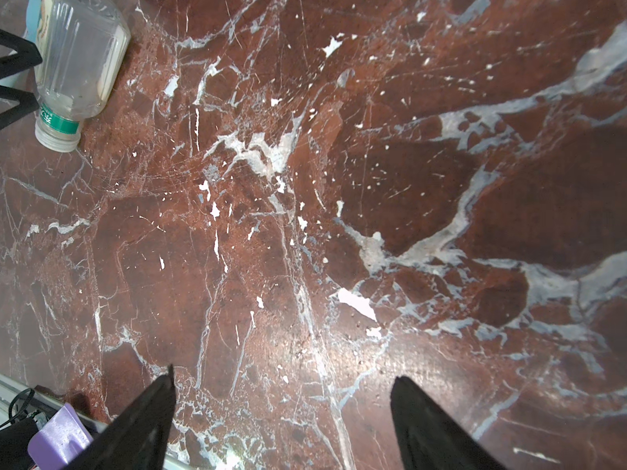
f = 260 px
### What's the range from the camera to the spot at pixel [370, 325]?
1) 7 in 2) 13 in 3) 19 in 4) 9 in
1

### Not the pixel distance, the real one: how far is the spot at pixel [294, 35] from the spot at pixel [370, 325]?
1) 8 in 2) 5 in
1

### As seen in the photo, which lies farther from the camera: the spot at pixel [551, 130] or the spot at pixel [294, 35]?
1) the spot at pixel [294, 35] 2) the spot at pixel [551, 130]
1

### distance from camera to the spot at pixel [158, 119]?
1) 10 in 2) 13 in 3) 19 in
1

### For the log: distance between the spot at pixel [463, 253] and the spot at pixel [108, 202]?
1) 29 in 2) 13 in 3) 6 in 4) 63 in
2

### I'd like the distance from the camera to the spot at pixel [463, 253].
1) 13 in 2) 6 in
2

